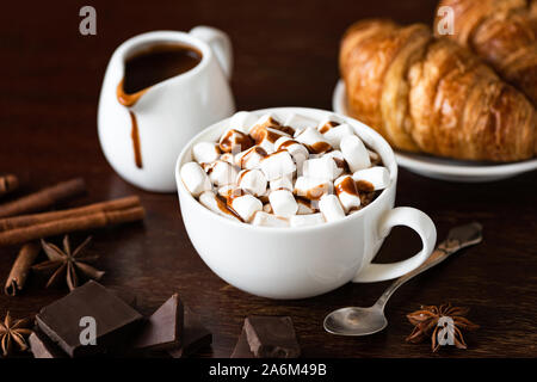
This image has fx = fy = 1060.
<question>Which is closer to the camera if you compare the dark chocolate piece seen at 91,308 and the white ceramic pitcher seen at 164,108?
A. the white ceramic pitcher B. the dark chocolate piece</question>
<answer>B</answer>
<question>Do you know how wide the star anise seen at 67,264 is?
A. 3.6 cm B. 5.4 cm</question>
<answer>A</answer>
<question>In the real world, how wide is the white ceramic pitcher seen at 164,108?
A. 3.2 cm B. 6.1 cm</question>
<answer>B</answer>
